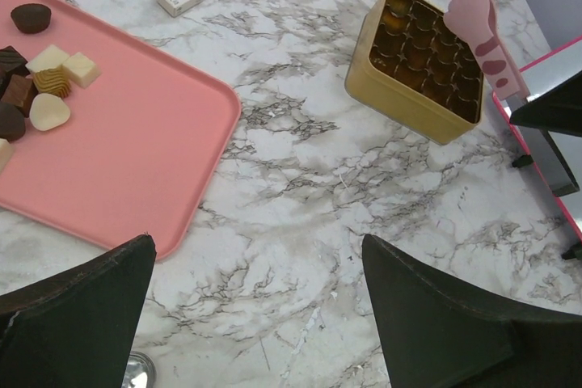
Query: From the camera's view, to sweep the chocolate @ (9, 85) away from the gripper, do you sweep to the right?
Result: No.
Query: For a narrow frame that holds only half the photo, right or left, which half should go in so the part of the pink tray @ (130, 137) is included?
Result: Left.
